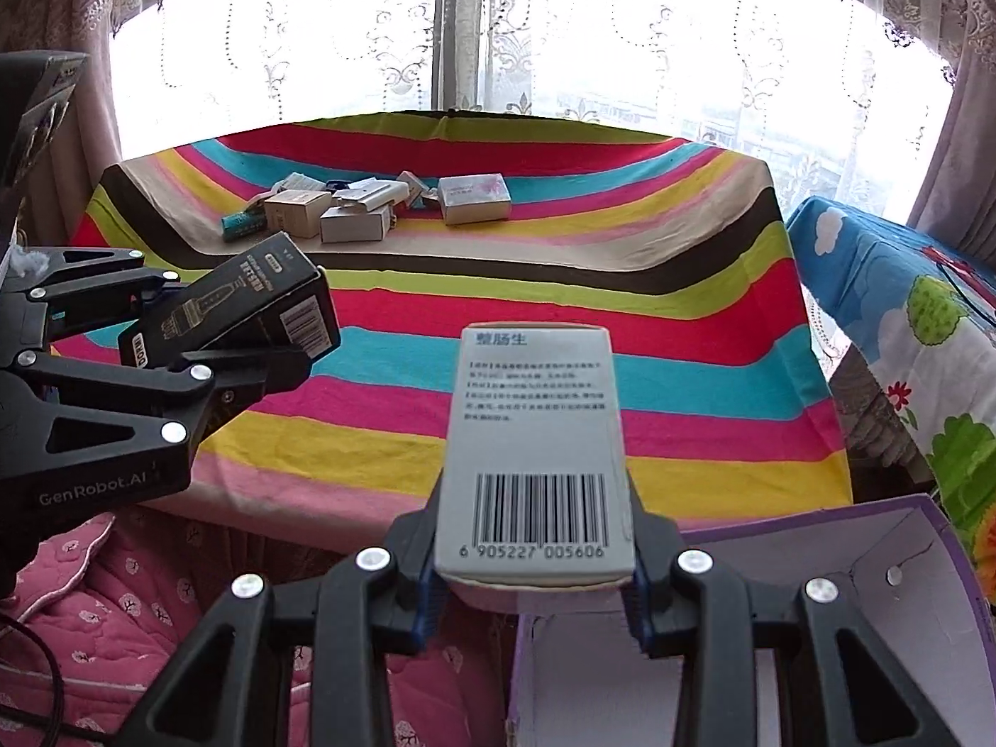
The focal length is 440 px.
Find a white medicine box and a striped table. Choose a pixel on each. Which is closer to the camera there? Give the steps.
White medicine box: at (534, 447), depth ≈ 8.6 cm
Striped table: at (530, 291), depth ≈ 40.3 cm
Compare the depths: 8.6 < 40.3
Closer to the camera: white medicine box
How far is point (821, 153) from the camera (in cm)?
57.0
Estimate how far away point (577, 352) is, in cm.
10.0
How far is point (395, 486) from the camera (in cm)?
22.5
